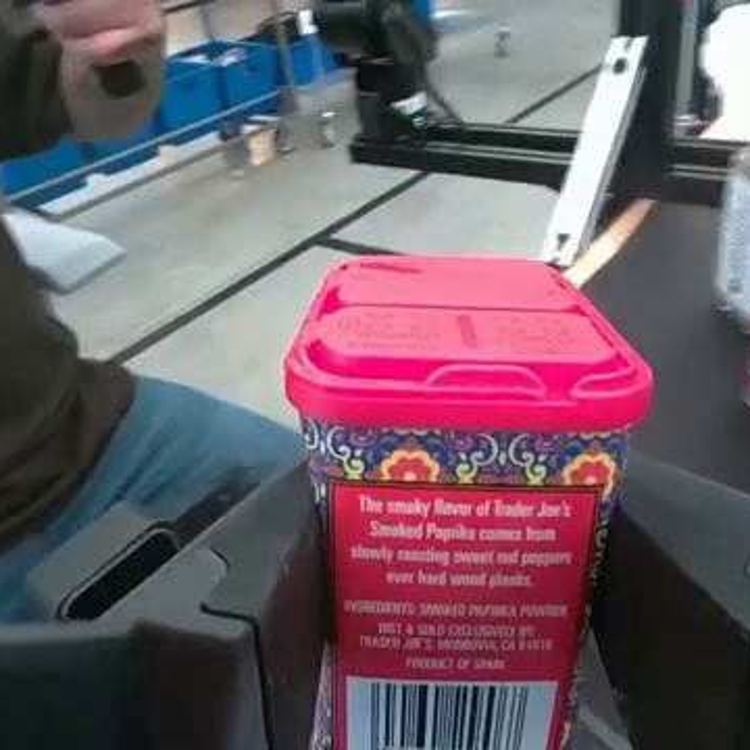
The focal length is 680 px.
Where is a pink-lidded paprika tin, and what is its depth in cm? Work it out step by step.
Pixel: (469, 384)
Edges: (319, 503), (613, 503)
Span in the image = 613 - 319 = 294 px
Physical span ~ 3.7 cm
Depth = focal length * physical span / span in the image = 680 * 3.7 / 294 = 8.6 cm
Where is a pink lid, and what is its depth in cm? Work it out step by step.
Pixel: (446, 342)
Edges: (295, 339), (630, 347)
Span in the image = sqrt((630 - 295)**2 + (347 - 339)**2) = 335 px
Physical span ~ 4.3 cm
Depth = focal length * physical span / span in the image = 680 * 4.3 / 335 = 8.7 cm
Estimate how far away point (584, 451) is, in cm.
8.3
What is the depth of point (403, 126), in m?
0.589
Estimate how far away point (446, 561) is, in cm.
8.8
